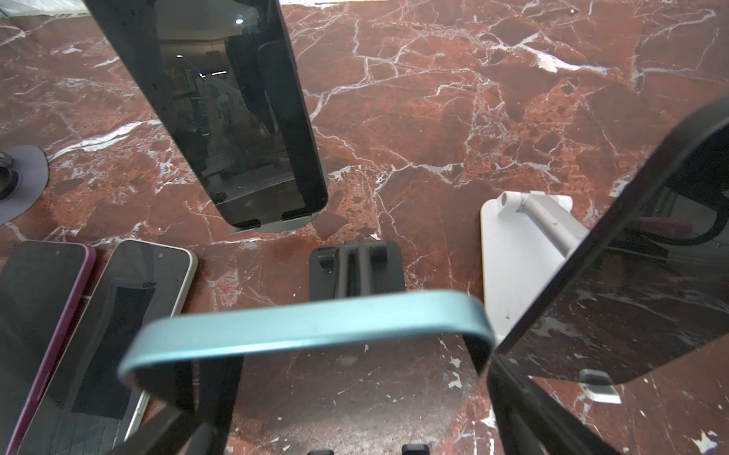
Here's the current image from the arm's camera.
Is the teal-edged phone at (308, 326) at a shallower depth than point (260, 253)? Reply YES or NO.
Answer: YES
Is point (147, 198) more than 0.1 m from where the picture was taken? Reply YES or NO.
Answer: YES
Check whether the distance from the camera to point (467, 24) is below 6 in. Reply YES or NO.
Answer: NO
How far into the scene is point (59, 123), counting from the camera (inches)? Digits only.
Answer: 10.6
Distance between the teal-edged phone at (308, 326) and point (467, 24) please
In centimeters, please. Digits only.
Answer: 35.0
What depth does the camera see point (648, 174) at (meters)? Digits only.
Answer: 0.069
